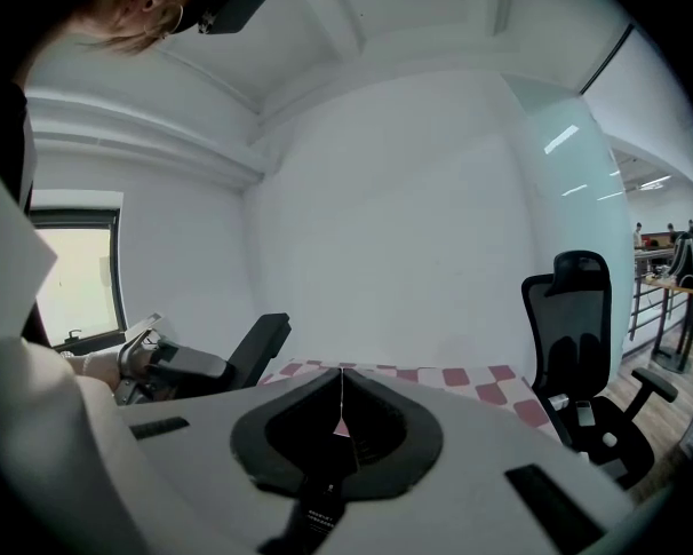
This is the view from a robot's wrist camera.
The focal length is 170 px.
Q1. Checking: how far is the spot at column 389, row 207 from my camera right now? Measure in meters. Roughly is fine.
A1. 0.98m.

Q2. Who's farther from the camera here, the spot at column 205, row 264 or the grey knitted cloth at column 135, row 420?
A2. I don't see any grey knitted cloth in this image.

Q3. Can you see a checkered cloth? True or false?
A3. True.

Q4. How far is the spot at column 253, row 251 located from the spot at column 324, row 277? Measure in meters. Roughly is fine.
A4. 0.75m.

